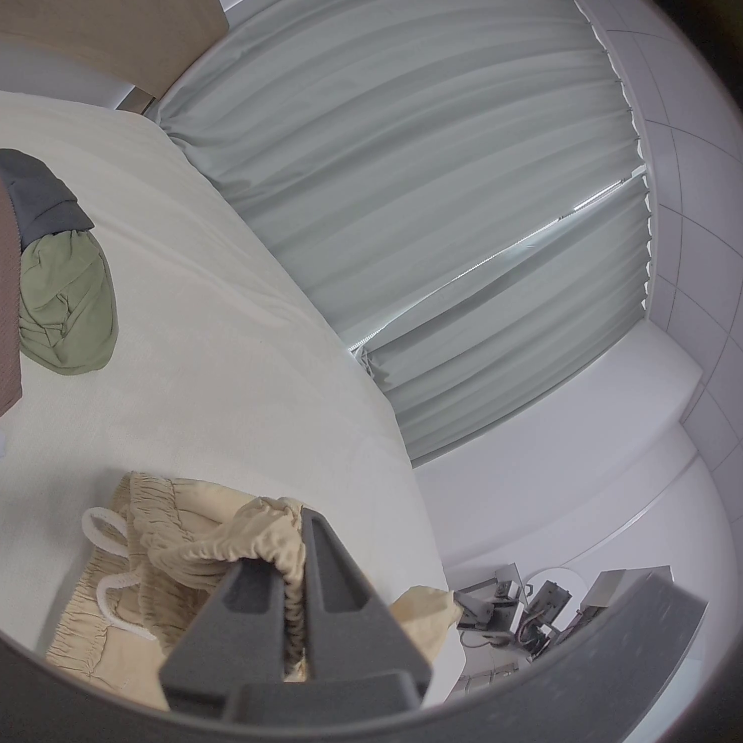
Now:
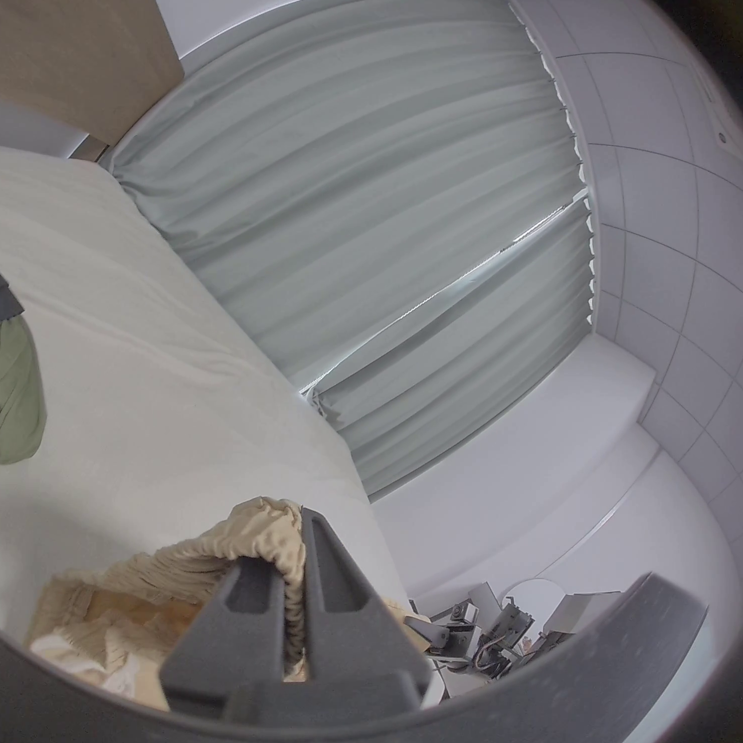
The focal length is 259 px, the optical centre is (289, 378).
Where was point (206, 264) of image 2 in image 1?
[258, 214]
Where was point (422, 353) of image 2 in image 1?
[476, 317]
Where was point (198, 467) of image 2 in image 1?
[266, 402]
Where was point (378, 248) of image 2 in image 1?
[436, 203]
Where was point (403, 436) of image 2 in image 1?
[448, 403]
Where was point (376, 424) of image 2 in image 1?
[422, 389]
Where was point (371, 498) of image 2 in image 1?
[414, 463]
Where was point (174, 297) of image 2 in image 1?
[231, 242]
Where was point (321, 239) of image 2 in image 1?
[378, 190]
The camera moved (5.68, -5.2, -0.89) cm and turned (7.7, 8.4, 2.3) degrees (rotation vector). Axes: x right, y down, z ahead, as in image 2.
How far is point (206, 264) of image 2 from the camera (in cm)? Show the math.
Same point in image 1: (258, 214)
Lens distortion: too large to triangulate
Depth by eye ≈ 100.9 cm
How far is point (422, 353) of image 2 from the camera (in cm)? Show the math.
Same point in image 1: (476, 317)
Lens distortion: too large to triangulate
Depth by eye ≈ 135.1 cm
